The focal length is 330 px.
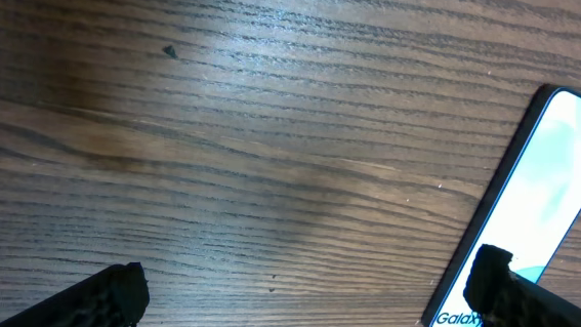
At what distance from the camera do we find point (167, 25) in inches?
4.22

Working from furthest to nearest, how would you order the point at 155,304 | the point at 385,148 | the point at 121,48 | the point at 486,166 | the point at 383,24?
the point at 486,166
the point at 385,148
the point at 383,24
the point at 121,48
the point at 155,304

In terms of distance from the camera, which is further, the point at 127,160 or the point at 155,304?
the point at 127,160

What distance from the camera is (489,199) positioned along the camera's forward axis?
17.9 cm

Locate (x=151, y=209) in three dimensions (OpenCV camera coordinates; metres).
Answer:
(-0.053, 0.018, 0.127)

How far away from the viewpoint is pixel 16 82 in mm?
101

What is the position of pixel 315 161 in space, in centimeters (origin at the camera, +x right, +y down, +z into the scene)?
(1.0, -0.1, 14.2)

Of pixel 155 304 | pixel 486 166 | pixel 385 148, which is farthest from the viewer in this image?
pixel 486 166

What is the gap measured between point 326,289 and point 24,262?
12.8 centimetres

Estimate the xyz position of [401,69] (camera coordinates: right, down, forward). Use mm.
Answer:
(46, -39, 138)

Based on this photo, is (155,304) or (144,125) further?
(144,125)

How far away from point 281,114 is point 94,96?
6.3cm

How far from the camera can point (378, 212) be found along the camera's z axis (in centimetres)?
16.2

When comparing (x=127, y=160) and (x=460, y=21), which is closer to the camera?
(x=127, y=160)

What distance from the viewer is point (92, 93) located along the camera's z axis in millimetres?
108

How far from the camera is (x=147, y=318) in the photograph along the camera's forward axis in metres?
0.078

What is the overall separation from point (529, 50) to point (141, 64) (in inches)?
6.68

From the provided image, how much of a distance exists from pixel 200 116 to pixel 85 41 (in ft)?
0.134

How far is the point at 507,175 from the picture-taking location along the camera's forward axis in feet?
0.565

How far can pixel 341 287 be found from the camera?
173mm

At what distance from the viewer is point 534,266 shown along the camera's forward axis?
206 mm

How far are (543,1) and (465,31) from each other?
4.3cm

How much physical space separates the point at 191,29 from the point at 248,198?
67mm
